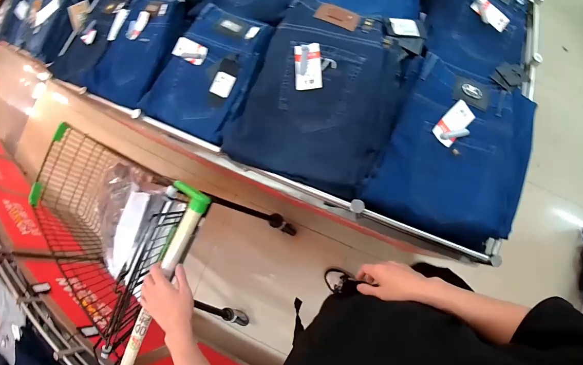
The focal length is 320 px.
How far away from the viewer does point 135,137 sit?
5.091 ft

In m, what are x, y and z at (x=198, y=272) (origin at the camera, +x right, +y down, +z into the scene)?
(-0.431, 0.415, 1.375)

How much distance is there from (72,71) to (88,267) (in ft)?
2.128

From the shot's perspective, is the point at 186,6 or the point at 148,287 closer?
the point at 148,287

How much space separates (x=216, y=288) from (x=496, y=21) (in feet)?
4.701

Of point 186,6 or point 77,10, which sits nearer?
point 186,6

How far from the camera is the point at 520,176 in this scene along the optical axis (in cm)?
49.6

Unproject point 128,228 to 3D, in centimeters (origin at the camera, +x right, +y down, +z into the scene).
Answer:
(-53.2, 15.1, 92.6)

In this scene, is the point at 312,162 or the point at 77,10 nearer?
the point at 312,162

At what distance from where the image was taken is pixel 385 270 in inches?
19.36

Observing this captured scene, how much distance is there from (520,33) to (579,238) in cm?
115.4

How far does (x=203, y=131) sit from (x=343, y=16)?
39.5cm

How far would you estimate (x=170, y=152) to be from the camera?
163.7cm

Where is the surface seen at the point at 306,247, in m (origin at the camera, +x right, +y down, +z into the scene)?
(0.061, 0.280, 1.346)

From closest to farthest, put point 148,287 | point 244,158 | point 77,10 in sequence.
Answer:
point 148,287 < point 244,158 < point 77,10

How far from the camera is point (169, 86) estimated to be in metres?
0.722

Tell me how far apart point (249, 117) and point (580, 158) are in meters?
1.759

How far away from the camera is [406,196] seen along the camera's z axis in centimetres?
55.3

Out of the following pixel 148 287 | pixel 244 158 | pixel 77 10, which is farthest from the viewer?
pixel 77 10

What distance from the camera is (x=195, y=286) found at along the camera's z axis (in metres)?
1.369

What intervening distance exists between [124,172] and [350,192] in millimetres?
845

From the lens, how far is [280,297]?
1.297 m

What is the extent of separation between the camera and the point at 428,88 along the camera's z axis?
0.538m
